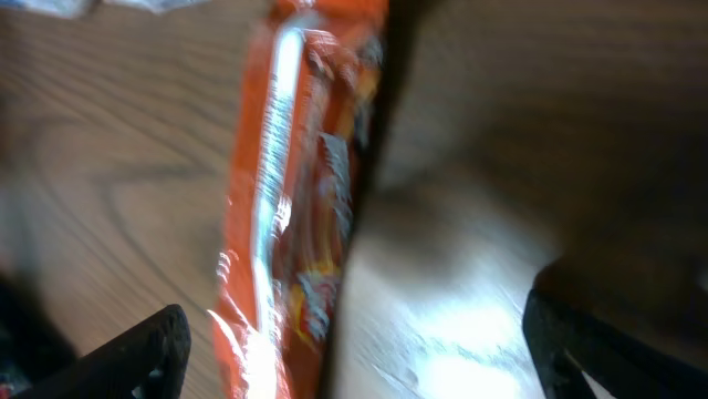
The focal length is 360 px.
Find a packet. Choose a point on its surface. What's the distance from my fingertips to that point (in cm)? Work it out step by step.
Where the fingertips would meet: pixel (350, 330), depth ≈ 9.5 cm
Packet: pixel (315, 55), depth ≈ 9.1 cm
Forward = object depth - fingertip depth = 9.1 - 9.5 = -0.4 cm
Right of the fingertips ≈ -0.9 cm
Down from the fingertips ≈ -7.1 cm
Straight-line distance = √(forward² + right² + down²) = √((-0.4)² + (-0.9)² + (-7.1)²) = 7.2 cm
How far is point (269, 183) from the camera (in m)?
0.102
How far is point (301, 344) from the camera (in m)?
0.118
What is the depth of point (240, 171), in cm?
10.9
